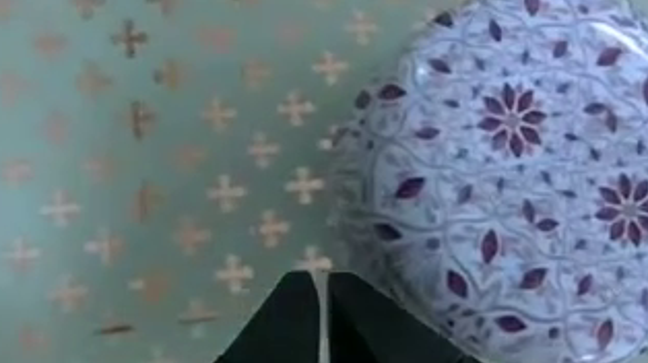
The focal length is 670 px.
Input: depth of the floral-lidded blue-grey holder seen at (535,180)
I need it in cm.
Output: approximately 10 cm
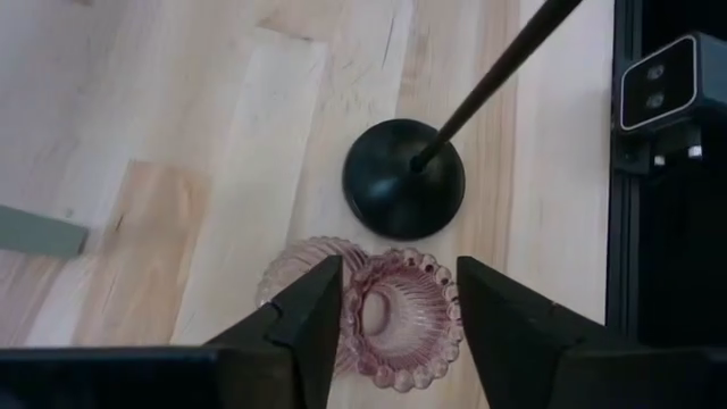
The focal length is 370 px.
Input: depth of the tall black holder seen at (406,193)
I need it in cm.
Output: approximately 22 cm
